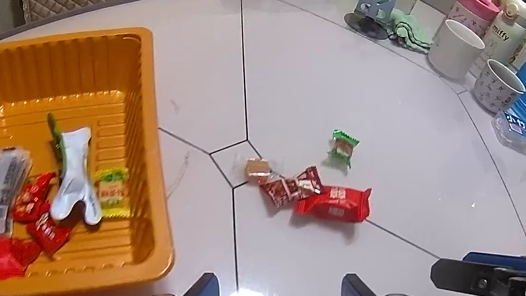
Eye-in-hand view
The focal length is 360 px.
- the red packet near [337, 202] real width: 29 mm
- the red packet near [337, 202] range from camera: 310 mm
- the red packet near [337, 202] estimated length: 63 mm
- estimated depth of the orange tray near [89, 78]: 333 mm
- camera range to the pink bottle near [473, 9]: 546 mm
